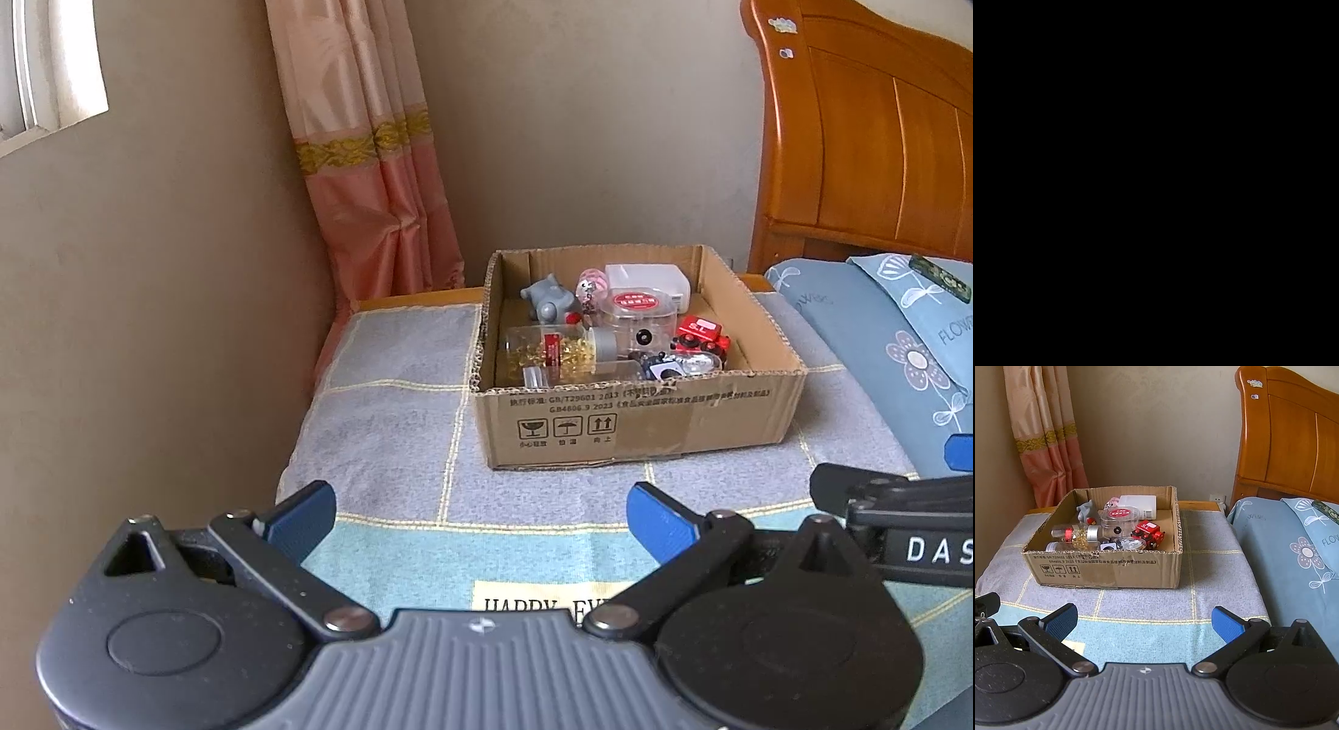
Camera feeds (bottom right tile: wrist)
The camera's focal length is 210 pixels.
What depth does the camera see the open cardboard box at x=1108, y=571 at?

Around 304 millimetres

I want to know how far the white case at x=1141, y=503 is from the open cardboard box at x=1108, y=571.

Around 201 millimetres

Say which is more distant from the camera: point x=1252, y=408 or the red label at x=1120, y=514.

Point x=1252, y=408

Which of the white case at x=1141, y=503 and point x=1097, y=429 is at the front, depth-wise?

The white case at x=1141, y=503

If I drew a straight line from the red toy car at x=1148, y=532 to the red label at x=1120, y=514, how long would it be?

Around 75 millimetres

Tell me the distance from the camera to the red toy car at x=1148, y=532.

Around 372 millimetres

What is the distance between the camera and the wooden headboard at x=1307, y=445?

Around 652 millimetres

